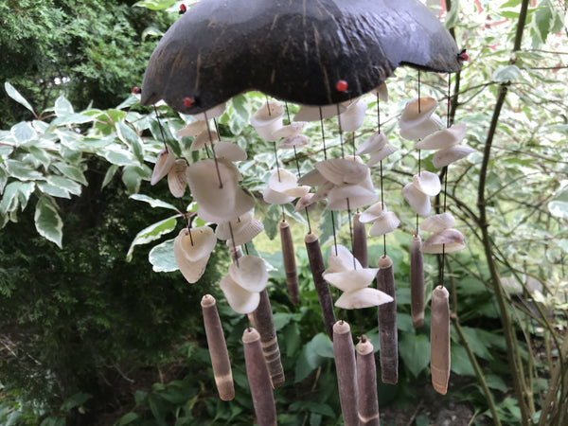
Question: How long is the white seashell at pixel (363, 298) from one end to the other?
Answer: 34 millimeters

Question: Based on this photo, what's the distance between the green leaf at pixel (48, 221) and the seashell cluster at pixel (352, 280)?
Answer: 377 millimeters

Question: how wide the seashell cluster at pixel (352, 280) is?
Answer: 43 millimeters

